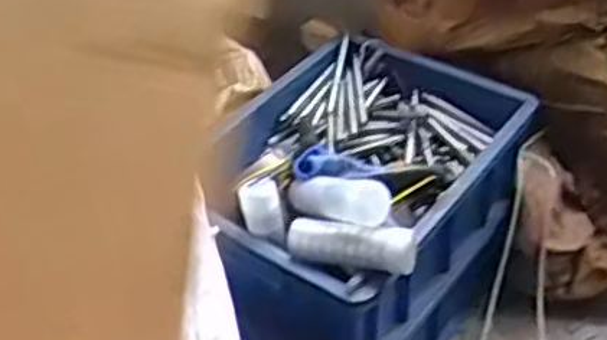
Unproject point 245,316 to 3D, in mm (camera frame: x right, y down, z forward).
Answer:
(-63, 159, 922)

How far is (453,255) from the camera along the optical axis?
3.377 ft

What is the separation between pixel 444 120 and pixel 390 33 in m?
0.234

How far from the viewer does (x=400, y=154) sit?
3.555ft

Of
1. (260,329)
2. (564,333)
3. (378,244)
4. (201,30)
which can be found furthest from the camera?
(564,333)

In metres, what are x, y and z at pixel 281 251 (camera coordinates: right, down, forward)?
(-0.022, 0.082, 0.857)

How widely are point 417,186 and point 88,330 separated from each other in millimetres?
594

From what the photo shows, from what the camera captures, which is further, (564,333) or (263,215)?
(564,333)

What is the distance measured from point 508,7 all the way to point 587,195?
27.5 cm

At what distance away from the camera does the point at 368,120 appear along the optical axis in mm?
1098

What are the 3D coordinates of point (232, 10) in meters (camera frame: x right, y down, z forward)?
(-0.030, -0.067, 0.357)

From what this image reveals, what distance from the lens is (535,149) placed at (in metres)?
1.150

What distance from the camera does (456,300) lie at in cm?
112.2

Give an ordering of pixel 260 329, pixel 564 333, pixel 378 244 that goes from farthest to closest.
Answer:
pixel 564 333 → pixel 260 329 → pixel 378 244

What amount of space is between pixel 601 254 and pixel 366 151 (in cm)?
35.0

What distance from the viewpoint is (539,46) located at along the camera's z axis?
1.187 m

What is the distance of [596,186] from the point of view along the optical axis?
114.2 centimetres

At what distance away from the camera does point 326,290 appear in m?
0.834

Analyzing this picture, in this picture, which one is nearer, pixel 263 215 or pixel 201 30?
pixel 201 30

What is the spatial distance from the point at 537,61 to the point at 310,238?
1.733ft

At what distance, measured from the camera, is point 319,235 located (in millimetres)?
844

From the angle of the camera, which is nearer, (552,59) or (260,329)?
(260,329)

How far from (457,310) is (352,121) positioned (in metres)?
0.287
